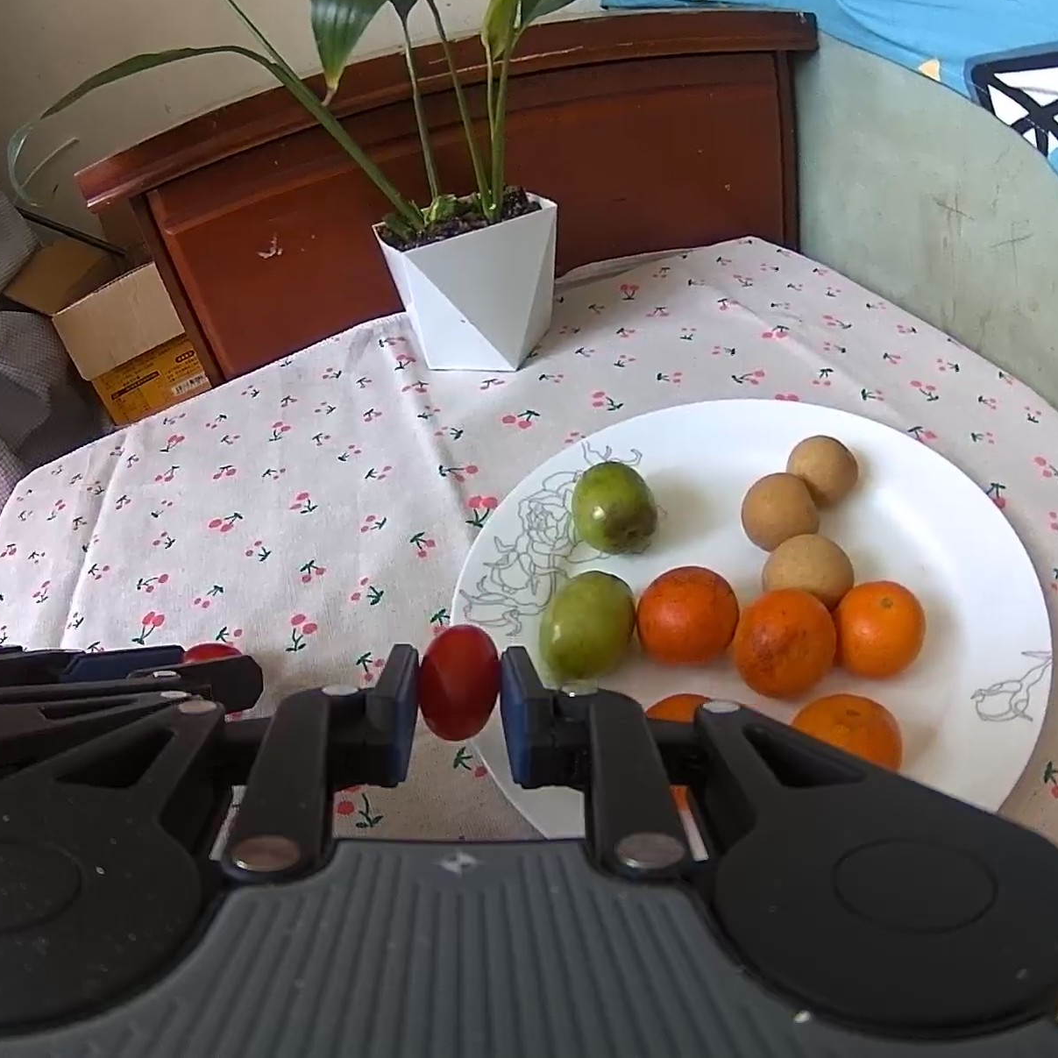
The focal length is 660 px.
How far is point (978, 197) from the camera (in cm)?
25.1
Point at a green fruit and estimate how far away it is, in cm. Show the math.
Position in the image: (614, 506)
Opposite edges: (614, 462), (614, 553)
Size in pixels = 553 - 462 = 91 px
Real size ≈ 3.1 cm
Distance from the camera = focal length × real size / size in pixels = 660 × 3.1 / 91 = 22.5 cm
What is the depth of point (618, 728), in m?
0.084
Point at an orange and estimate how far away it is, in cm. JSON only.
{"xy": [882, 621], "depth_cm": 15.4}
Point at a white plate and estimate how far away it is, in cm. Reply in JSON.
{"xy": [969, 707], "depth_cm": 14.0}
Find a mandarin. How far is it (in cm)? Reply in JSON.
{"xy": [686, 613], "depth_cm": 17.7}
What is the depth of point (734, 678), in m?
0.179
